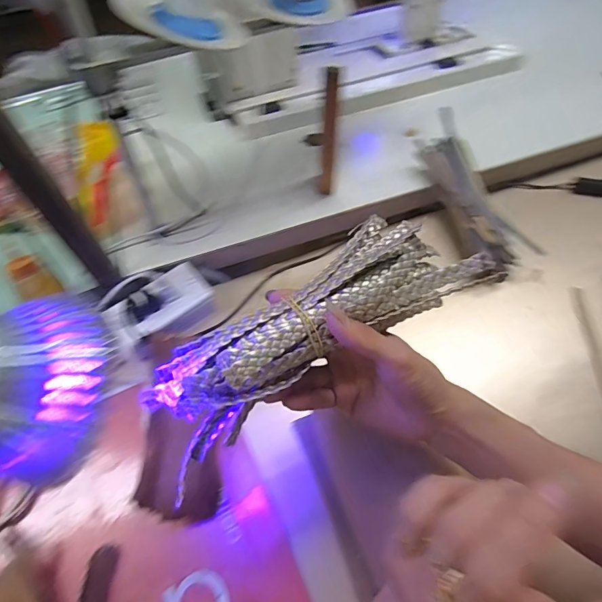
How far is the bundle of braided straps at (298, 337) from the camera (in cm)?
27.3
